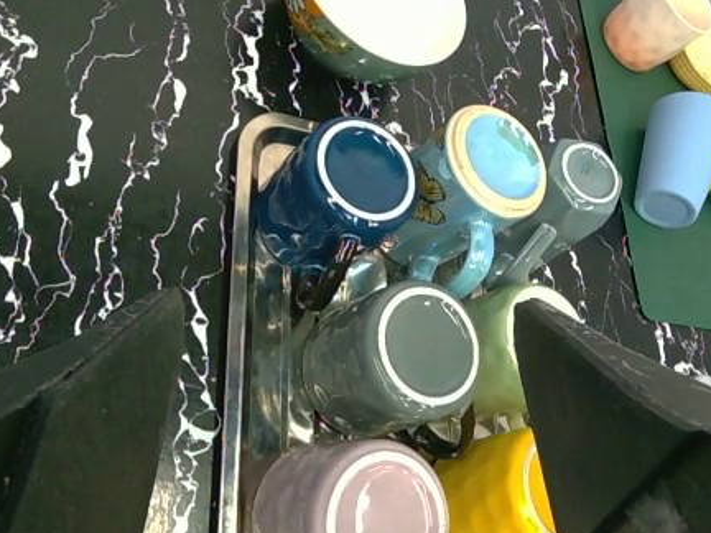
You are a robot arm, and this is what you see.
### Which of the surface at (682, 282) and the surface at (227, 328) is the camera farther from?
1. the surface at (227, 328)
2. the surface at (682, 282)
2.

### In this picture, how far from the camera is the surface at (130, 89)?
1. 828 mm
2. 436 mm
2.

### What depth does the camera see the surface at (497, 405) at?
1. 233 mm
2. 820 mm
3. 438 mm
4. 1538 mm
3.

